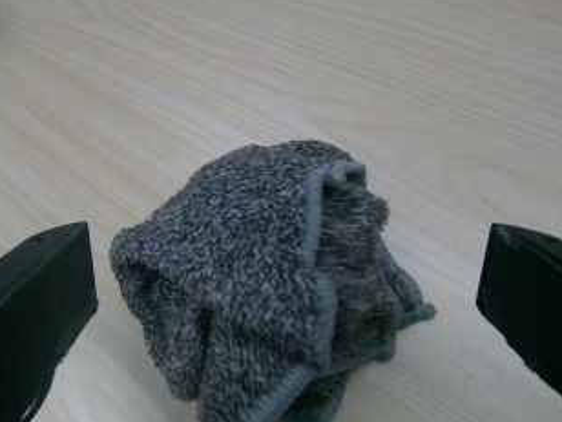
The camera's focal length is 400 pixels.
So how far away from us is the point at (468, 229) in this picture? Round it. 19 centimeters.
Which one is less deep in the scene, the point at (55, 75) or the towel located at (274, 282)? The towel located at (274, 282).
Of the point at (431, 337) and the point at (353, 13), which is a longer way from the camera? The point at (353, 13).
